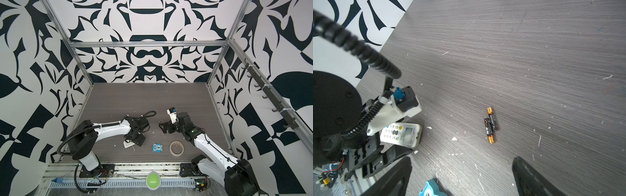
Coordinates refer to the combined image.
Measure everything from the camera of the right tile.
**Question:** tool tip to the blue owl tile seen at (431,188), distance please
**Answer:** 16 cm

